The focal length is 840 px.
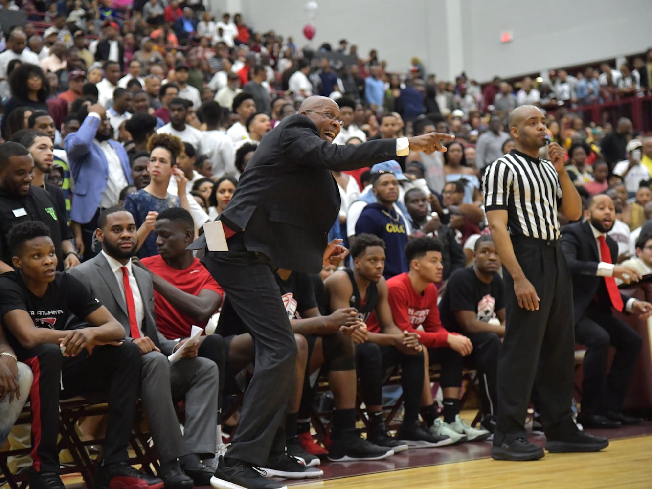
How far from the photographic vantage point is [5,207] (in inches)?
190

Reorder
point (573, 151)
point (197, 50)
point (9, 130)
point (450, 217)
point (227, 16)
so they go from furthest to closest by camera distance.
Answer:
1. point (227, 16)
2. point (197, 50)
3. point (573, 151)
4. point (450, 217)
5. point (9, 130)

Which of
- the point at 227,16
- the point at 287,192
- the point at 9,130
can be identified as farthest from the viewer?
the point at 227,16

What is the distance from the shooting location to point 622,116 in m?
17.0

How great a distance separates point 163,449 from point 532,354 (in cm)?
209

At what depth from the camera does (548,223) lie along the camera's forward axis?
482cm

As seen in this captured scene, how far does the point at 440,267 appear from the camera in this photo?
5936mm

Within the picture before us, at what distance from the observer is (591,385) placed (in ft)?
19.9

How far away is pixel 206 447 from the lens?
4.49 meters

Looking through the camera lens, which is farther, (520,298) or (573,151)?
(573,151)

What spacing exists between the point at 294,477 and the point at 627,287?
3.33 meters

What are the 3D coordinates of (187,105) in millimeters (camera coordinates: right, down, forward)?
(-1388, -1385, 8361)

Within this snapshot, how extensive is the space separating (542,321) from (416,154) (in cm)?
522

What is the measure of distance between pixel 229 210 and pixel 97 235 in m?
1.51

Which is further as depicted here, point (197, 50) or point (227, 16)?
point (227, 16)

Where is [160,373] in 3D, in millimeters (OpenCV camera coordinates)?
(-874, 680, 4412)

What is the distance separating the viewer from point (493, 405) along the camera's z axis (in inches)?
234

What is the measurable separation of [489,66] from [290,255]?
777 inches

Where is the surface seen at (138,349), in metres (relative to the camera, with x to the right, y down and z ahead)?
(-0.99, 0.55, 4.39)

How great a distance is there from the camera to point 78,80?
885cm

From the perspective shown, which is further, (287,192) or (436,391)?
(436,391)

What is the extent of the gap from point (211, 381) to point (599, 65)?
1829 centimetres

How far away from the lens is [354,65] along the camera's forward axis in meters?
17.1
